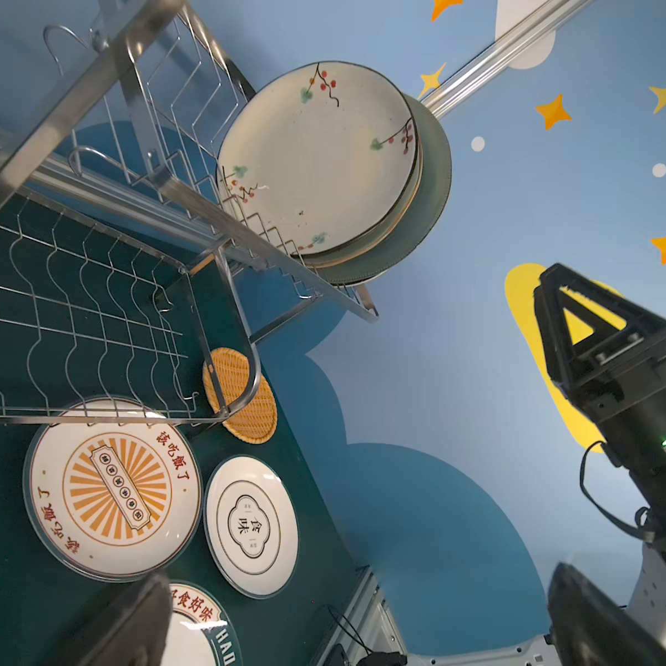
### my fingertips and the cream blossom plate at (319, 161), less than 0.5 m apart? (yes/no)
yes

